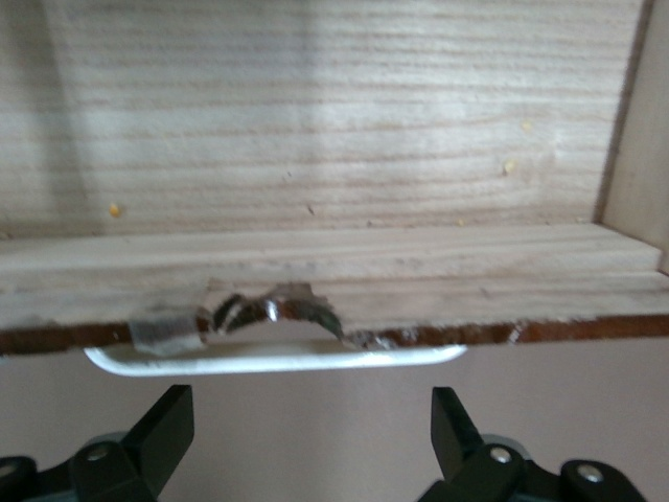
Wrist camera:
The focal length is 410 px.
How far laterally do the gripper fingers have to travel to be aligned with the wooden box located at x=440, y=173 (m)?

Looks like 0.056 m right.

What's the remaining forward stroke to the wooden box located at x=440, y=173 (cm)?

Still 2.5 cm.

